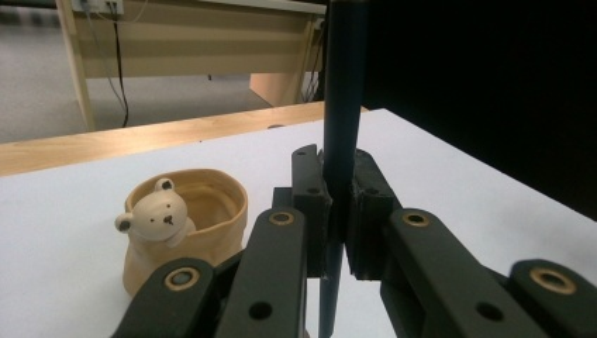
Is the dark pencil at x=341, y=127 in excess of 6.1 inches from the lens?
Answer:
Nope.
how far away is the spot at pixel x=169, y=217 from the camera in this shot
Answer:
About 0.158 meters.
